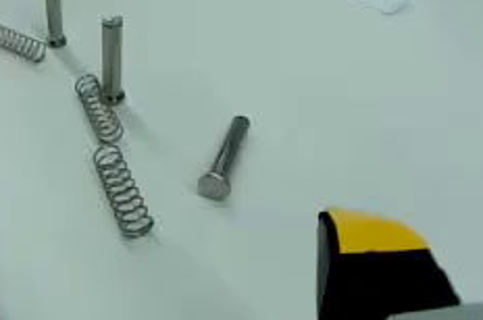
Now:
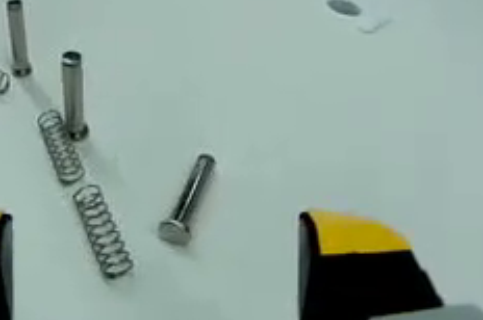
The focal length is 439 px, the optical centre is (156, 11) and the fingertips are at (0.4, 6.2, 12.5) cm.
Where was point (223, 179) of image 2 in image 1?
[256, 141]
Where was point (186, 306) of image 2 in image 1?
[207, 269]
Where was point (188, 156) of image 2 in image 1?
[220, 120]
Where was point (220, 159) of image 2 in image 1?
[254, 121]
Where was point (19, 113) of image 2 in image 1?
[55, 79]
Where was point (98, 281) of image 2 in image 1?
[118, 241]
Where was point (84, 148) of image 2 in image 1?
[121, 111]
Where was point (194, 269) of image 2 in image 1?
[224, 226]
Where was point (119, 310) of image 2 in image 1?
[137, 271]
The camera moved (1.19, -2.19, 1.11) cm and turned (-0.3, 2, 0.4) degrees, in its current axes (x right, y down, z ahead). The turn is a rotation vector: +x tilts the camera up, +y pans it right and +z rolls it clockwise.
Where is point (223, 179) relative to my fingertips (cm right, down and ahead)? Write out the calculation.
Match in image 1: (256, 141)
Lens distortion: too large to triangulate
Estimated depth ≈ 23.6 cm
Right of the camera ≈ 3.8 cm
Down from the camera ≈ 9.6 cm
From the fingertips = (right, down, depth) - fingertips = (3.8, 9.6, 23.6) - (0.4, 6.2, 12.5) = (3.4, 3.4, 11.1) cm
Would the fingertips close on that exact spot? no
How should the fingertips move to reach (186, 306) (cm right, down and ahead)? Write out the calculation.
Match in image 1: (207, 269)
Lens distortion: too large to triangulate
Estimated depth ≈ 16.4 cm
Right of the camera ≈ 1.3 cm
Down from the camera ≈ 13.2 cm
From the fingertips = (right, down, depth) - fingertips = (1.3, 13.2, 16.4) - (0.4, 6.2, 12.5) = (0.9, 7.0, 3.9) cm
Would the fingertips close on that exact spot? no
